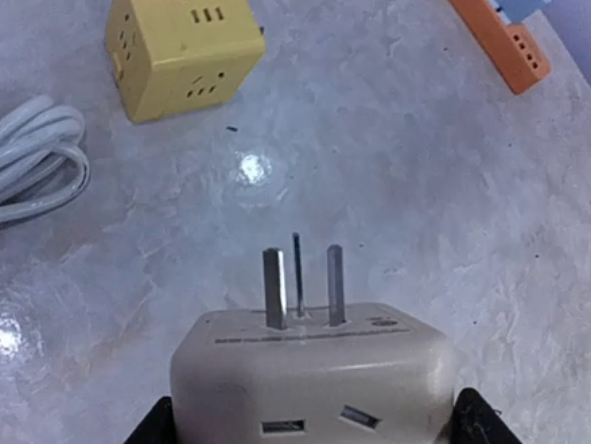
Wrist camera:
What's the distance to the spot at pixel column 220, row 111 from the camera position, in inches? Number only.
10.3
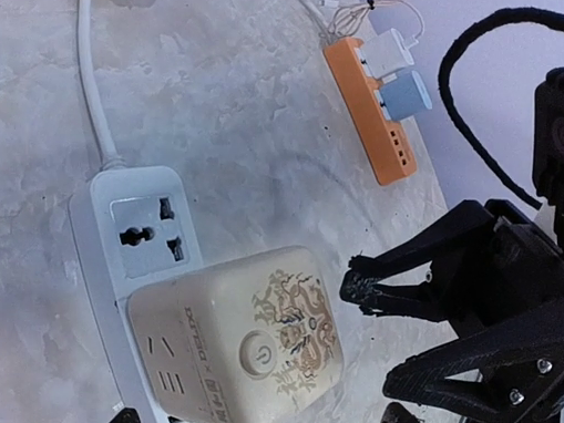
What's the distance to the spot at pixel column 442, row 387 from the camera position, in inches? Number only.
4.9
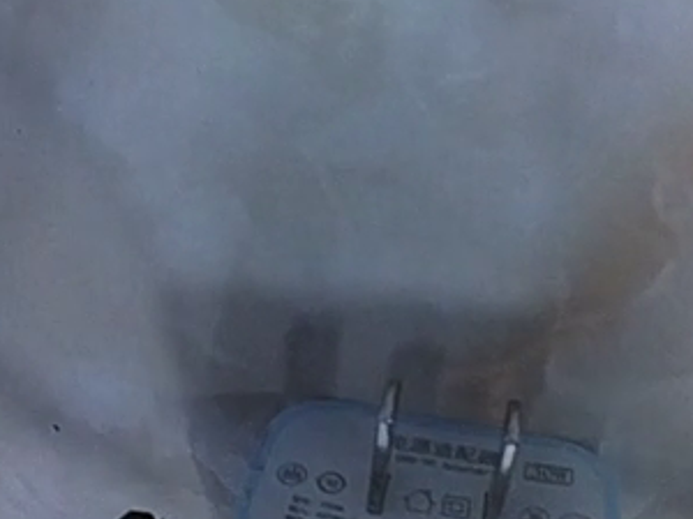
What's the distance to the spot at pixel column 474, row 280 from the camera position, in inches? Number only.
3.4
